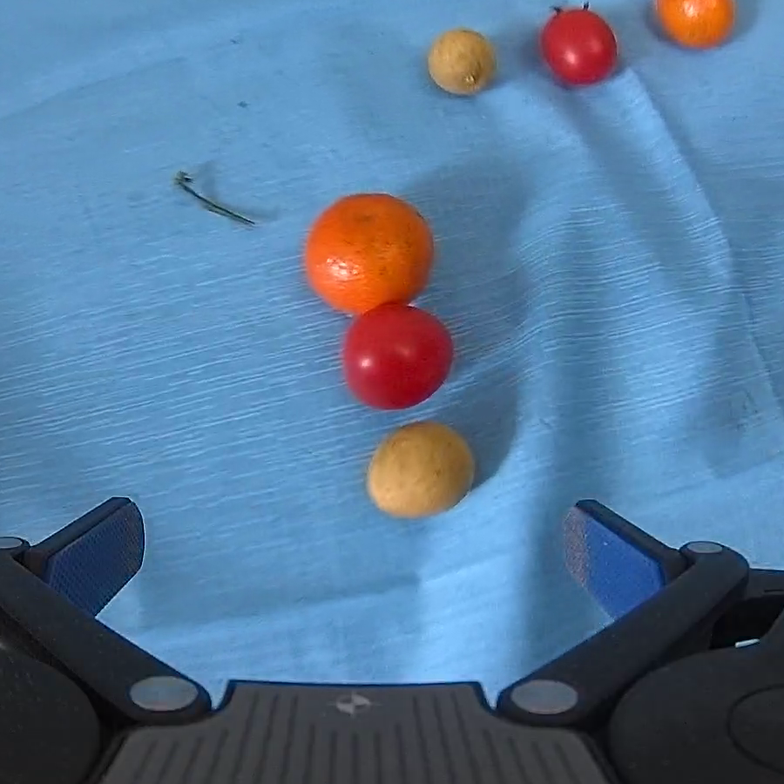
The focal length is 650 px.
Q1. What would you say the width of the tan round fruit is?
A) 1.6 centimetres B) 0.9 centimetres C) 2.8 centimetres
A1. C

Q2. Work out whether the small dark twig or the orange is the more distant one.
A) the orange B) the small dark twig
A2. B

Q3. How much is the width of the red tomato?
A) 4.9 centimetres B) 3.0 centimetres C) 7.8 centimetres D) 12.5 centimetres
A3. B

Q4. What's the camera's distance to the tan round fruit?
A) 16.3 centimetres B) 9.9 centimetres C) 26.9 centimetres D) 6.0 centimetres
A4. A

